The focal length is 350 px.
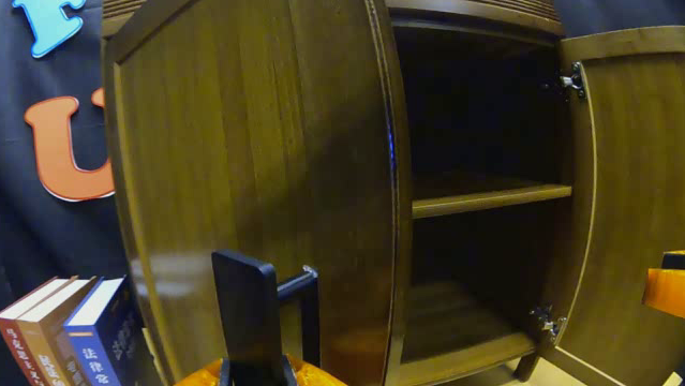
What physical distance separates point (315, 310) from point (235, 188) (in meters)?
0.08

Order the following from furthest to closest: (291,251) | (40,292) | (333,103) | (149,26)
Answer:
(40,292), (149,26), (291,251), (333,103)

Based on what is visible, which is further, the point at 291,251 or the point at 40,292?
the point at 40,292

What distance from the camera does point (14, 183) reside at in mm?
524

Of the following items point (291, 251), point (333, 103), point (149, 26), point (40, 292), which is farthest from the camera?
point (40, 292)

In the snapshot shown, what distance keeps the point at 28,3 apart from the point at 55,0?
86 mm

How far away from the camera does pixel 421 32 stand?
332 millimetres

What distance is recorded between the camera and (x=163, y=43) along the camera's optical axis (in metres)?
0.19

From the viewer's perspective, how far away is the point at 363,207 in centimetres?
12.2

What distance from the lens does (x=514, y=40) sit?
0.34m

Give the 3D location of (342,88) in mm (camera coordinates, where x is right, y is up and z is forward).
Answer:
(1, 42, 117)

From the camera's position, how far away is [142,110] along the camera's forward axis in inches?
8.77

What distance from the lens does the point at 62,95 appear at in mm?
573

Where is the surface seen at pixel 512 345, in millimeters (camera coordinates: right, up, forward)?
(286, -258, 446)

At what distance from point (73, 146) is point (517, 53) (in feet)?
2.94

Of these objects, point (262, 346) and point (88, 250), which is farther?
point (88, 250)

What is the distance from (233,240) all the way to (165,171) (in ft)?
0.29

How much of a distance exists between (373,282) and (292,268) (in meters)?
0.04

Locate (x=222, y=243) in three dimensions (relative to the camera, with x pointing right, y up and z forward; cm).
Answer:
(-6.7, -3.3, 18.1)

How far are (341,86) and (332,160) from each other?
31 millimetres

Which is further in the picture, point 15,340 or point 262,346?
point 15,340

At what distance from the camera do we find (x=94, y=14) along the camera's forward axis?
57.2cm

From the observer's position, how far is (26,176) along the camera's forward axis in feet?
1.78
